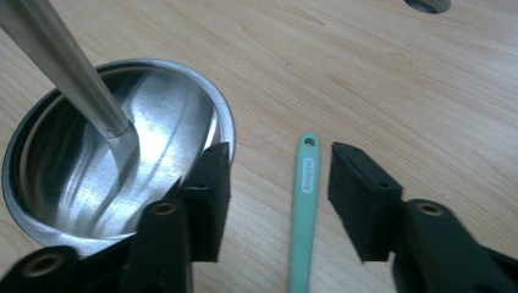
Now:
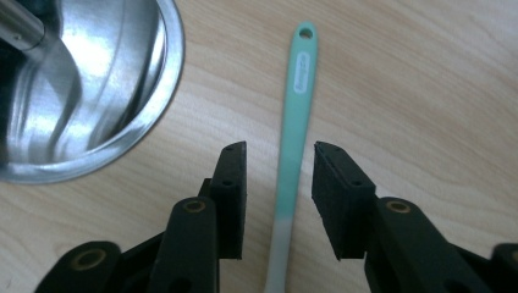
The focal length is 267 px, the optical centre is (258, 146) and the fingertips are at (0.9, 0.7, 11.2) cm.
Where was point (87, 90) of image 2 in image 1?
[140, 170]
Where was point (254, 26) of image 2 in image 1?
[295, 138]
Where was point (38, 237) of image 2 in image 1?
out of view
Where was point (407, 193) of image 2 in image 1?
out of view
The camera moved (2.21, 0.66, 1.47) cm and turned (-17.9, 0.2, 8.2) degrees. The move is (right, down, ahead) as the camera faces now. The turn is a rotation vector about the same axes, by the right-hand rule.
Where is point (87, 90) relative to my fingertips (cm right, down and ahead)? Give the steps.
Same point in image 1: (140, 170)
Lens distortion: small
Without the rotation = (140, 170) rotated by (17.9, -0.2, -8.2) degrees = (136, 103)
Shift in x = 136 - 87 = 49 px
Pixels from centre = 136 - 258 = -122 px
Depth = (focal length * move right - pixels from centre * move ahead) / shift = (267 * 2.21 - (-122) * 1.47) / 49 = (590.07 - (-179.34)) / 49 = 769.41 / 49 = 15.7 cm
Right of the camera = (x - centre x) * depth / focal length = (87 - 258) * 15.7 / 267 = -10.1 cm
Down from the camera = (y - centre y) * depth / focal length = (90 - 146) * 15.7 / 267 = -3.3 cm
From the fingertips = (right, down, depth) - fingertips = (-10.1, -3.3, 15.7) - (0.9, 0.7, 11.2) = (-11.0, -4.0, 4.5) cm
Between the fingers? no
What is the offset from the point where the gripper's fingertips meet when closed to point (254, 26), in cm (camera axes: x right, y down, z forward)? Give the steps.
Same point in image 1: (295, 138)
Lens distortion: small
Without the rotation = (295, 138) rotated by (17.9, -0.2, -8.2) degrees = (289, 45)
Shift in x = 289 - 254 = 35 px
Pixels from centre = 289 - 258 = 31 px
Depth = (focal length * move right - pixels from centre * move ahead) / shift = (267 * 2.21 - 31 * 1.47) / 35 = (590.07 - 45.57) / 35 = 544.5 / 35 = 15.6 cm
Right of the camera = (x - centre x) * depth / focal length = (254 - 258) * 15.6 / 267 = -0.2 cm
Down from the camera = (y - centre y) * depth / focal length = (26 - 146) * 15.6 / 267 = -7.0 cm
From the fingertips = (right, down, depth) - fingertips = (-0.2, -7.0, 15.6) - (0.9, 0.7, 11.2) = (-1.1, -7.7, 4.4) cm
Between the fingers? no
